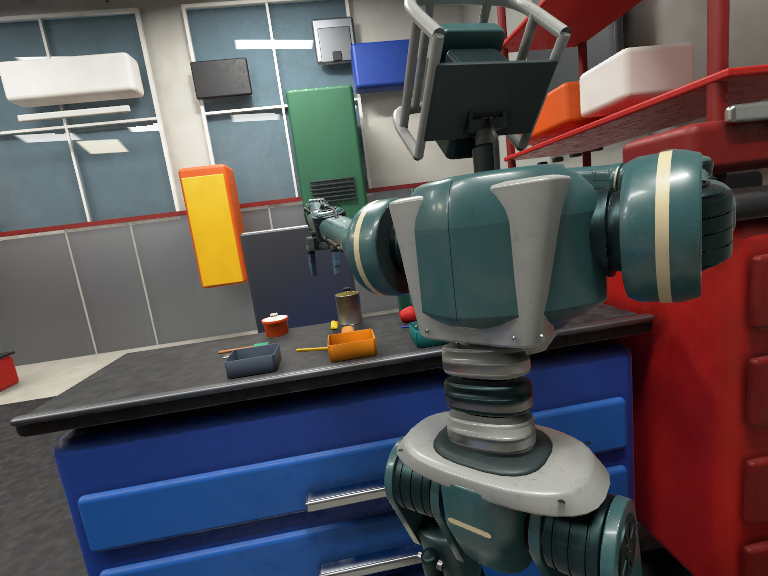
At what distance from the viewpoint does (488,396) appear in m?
0.56

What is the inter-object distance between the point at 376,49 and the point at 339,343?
5063mm

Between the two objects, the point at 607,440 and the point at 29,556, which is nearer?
the point at 607,440

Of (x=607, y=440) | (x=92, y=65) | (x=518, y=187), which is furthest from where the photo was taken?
(x=92, y=65)

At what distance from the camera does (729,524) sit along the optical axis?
40.13 inches

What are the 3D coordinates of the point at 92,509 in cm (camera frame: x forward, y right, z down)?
(100.8, -73.4, 55.8)

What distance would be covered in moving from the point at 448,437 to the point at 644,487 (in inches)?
42.48

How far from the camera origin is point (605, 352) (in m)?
1.16

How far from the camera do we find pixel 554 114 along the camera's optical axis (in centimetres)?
228.8

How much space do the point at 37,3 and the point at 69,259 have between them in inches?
122.38

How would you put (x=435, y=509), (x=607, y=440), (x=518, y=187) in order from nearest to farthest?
1. (x=518, y=187)
2. (x=435, y=509)
3. (x=607, y=440)

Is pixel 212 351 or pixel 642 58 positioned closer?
pixel 212 351

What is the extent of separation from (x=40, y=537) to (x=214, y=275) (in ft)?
11.20

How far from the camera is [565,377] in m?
1.14

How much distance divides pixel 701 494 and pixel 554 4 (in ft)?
7.47

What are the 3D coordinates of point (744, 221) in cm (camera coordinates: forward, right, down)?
(91.2, 82.1, -15.1)

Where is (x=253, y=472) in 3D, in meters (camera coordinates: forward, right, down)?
(1.046, -0.341, 0.482)

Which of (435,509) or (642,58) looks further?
(642,58)

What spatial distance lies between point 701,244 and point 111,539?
54.56 inches

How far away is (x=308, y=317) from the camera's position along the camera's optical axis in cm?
351.4

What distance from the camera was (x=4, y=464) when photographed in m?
2.46

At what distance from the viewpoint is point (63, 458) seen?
3.278 feet

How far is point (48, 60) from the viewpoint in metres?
4.66
